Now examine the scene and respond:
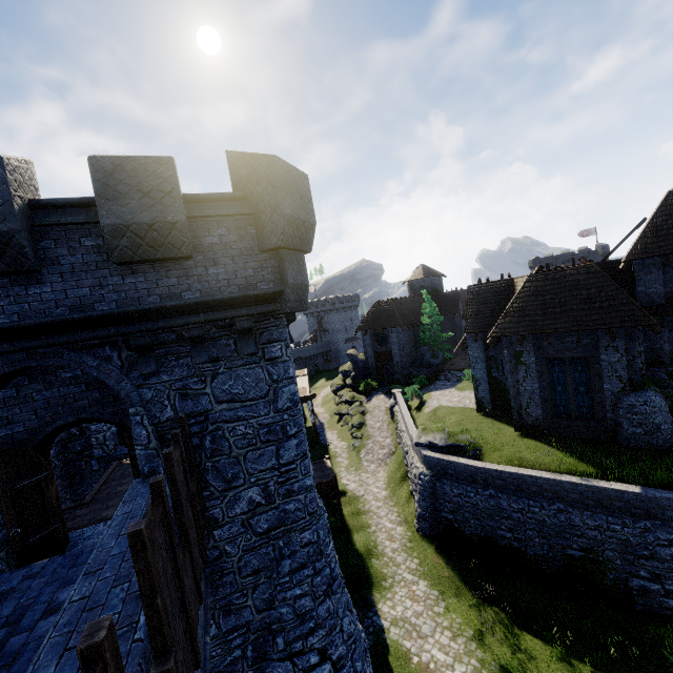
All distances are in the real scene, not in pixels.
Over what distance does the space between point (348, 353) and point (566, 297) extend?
30.7 meters

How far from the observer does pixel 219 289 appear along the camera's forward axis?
6941 mm

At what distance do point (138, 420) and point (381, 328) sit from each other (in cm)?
3645

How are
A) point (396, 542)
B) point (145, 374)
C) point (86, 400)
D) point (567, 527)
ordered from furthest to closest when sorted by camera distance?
point (396, 542) > point (567, 527) > point (86, 400) > point (145, 374)

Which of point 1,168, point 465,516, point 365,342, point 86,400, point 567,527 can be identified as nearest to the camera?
point 1,168

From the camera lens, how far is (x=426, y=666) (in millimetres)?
12719

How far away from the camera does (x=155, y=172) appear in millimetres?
6086

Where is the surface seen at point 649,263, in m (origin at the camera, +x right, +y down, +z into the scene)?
(16.01, -3.74, 17.22)

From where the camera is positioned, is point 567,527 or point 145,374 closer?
point 145,374

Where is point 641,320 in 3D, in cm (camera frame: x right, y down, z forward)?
(1396, -75, 1538)

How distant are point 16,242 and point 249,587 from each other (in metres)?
8.22

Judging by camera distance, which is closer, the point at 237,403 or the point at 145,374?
the point at 145,374

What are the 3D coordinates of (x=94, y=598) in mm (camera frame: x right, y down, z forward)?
(-2669, 2889, 3705)

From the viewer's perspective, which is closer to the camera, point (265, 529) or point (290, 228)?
point (290, 228)

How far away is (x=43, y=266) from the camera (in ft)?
19.5

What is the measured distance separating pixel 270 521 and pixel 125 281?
605 centimetres

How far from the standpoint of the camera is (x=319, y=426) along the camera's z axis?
133 feet

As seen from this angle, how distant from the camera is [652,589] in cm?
1252

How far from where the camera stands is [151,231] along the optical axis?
20.1 ft

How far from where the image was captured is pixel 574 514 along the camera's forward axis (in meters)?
14.2

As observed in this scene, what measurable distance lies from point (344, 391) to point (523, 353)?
27.2 metres

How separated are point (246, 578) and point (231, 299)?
631 cm

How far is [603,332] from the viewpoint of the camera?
54.0ft
